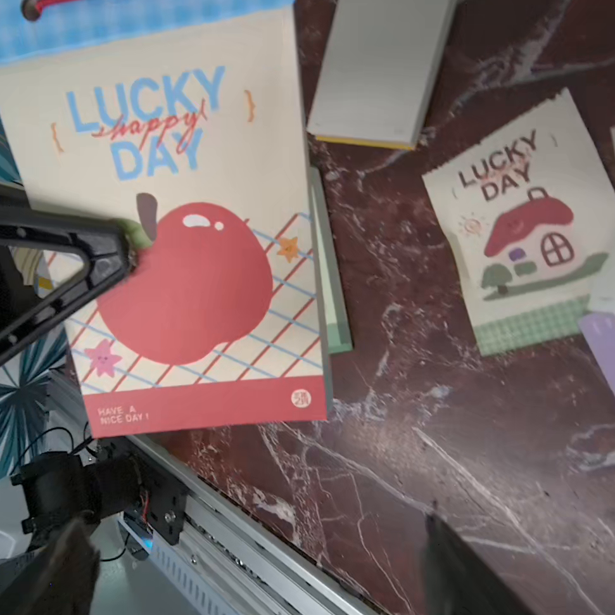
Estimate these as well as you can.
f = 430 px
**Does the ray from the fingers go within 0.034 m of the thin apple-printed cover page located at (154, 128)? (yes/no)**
No

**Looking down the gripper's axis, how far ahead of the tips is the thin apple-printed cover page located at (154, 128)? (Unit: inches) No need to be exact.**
~3 in

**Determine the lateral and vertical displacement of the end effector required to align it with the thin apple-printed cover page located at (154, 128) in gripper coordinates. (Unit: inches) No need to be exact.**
Left 1 in, up 3 in

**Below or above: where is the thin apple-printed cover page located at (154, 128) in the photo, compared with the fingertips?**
Above

